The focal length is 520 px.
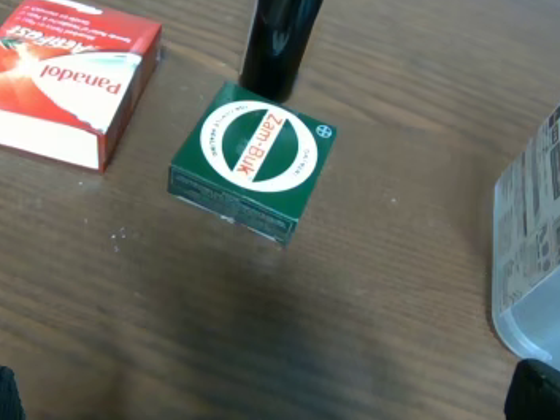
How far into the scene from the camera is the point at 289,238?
23.7 cm

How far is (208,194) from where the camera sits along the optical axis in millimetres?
232

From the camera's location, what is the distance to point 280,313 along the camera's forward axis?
223mm

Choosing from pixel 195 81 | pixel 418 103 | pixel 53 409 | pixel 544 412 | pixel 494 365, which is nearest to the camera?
pixel 544 412

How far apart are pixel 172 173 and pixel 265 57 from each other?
83mm

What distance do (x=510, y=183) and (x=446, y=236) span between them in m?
0.042

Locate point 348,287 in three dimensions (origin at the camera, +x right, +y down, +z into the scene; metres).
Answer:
(0.031, 0.036, 0.238)

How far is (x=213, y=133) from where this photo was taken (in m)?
0.241

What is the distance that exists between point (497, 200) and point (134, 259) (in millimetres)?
190

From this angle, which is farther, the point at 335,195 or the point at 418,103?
the point at 418,103

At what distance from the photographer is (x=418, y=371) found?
0.731 ft

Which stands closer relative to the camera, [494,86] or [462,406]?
[462,406]

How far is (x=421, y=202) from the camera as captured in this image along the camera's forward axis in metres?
0.280

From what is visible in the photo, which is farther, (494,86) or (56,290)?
(494,86)

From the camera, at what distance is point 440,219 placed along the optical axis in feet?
0.903

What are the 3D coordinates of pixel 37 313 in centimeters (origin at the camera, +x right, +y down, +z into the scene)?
(-9.6, 4.1, 19.8)

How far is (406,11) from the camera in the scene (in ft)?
1.266

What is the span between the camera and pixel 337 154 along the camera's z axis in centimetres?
28.5

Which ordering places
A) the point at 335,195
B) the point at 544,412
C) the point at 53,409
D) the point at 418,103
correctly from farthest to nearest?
the point at 418,103, the point at 335,195, the point at 53,409, the point at 544,412

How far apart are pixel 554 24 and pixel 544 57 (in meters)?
0.056

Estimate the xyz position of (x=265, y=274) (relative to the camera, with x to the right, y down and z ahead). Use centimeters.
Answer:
(-0.7, 2.9, 23.2)

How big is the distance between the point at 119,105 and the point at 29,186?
5.6cm

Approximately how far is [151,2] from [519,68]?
260mm
